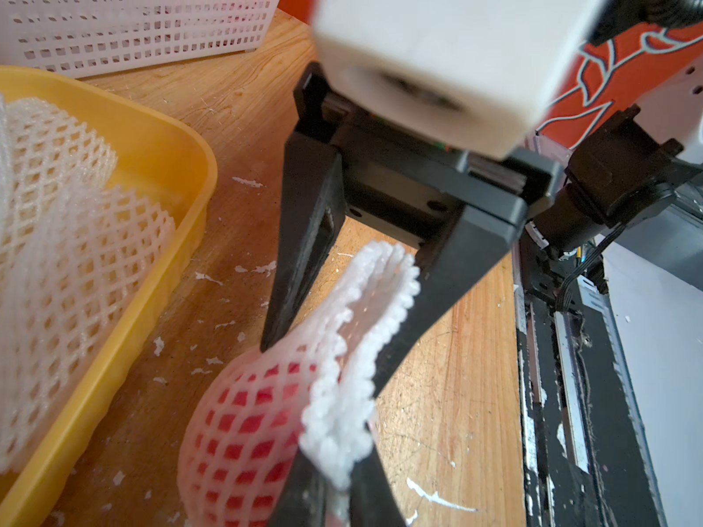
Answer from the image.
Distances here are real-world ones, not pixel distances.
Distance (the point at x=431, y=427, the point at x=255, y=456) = 6.5 in
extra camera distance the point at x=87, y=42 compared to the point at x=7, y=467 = 5.2 in
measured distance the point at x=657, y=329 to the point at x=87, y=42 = 26.6 in
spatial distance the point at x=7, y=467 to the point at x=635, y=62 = 31.7 in
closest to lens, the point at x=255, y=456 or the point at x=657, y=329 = The point at x=255, y=456
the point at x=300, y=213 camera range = 4.4 in
